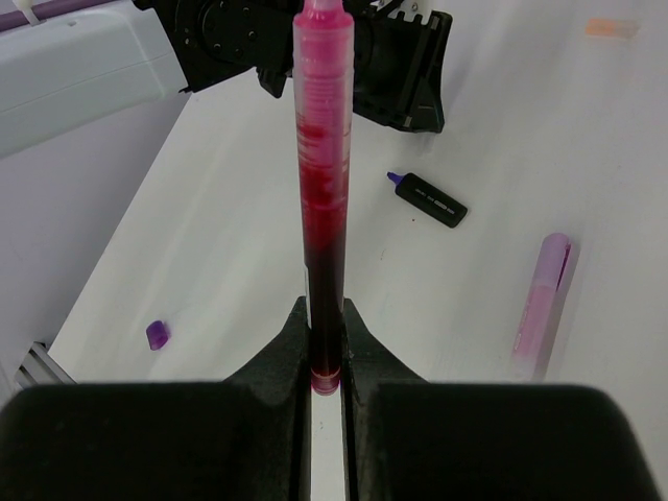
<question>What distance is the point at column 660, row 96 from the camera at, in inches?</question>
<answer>13.2 in.</answer>
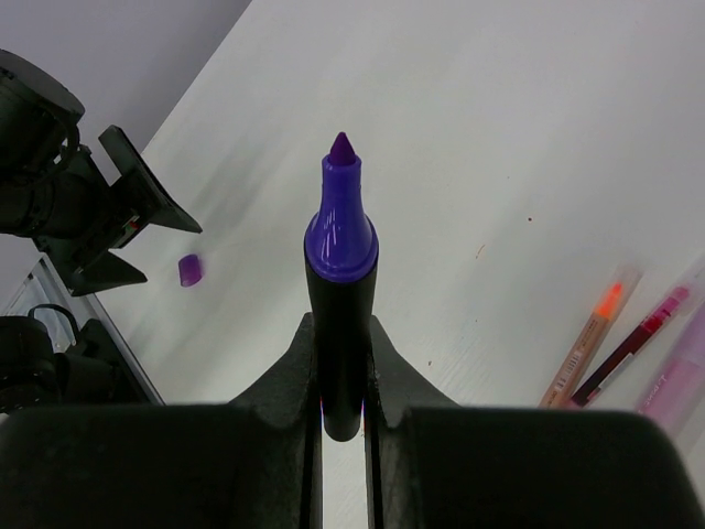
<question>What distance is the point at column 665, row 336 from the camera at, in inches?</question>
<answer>10.6 in.</answer>
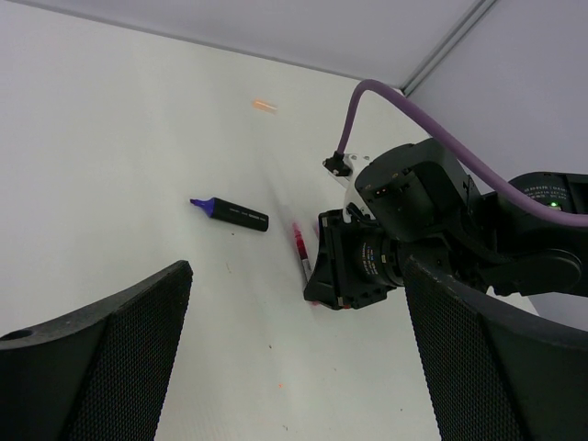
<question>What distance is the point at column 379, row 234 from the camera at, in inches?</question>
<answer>12.9 in.</answer>
